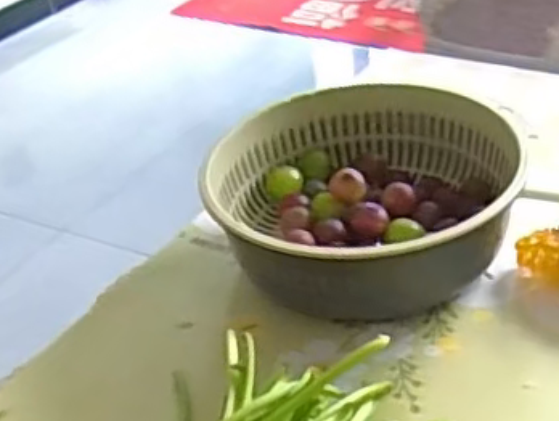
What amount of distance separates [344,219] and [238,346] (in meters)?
0.183

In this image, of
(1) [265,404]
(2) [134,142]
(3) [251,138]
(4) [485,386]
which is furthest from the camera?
(2) [134,142]

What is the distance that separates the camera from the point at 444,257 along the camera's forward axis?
601mm

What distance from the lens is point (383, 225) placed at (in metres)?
0.659

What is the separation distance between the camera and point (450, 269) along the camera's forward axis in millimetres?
606

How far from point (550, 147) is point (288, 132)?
0.228 meters

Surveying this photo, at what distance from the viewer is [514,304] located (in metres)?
0.612

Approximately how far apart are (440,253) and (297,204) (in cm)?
13.1

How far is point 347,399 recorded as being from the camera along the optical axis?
501mm

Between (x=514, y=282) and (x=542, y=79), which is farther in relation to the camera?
(x=542, y=79)

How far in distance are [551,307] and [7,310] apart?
980mm

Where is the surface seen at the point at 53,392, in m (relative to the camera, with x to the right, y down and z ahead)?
(-0.138, 0.112, 0.591)

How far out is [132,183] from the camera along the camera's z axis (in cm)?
205.7

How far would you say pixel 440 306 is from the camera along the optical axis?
0.618 m

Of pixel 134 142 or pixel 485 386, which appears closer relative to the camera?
pixel 485 386

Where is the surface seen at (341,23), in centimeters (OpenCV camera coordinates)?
(15.8, -47.8, 236.7)

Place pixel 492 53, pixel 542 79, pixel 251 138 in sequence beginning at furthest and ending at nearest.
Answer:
pixel 492 53, pixel 542 79, pixel 251 138

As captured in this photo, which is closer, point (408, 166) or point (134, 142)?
point (408, 166)

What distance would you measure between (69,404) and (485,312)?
26.9 centimetres

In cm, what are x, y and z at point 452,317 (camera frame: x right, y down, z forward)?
(11.4, 7.1, 60.8)

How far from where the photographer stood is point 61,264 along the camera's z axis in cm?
153.7

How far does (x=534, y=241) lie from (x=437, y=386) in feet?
0.440

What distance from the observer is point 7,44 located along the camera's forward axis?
7.973ft
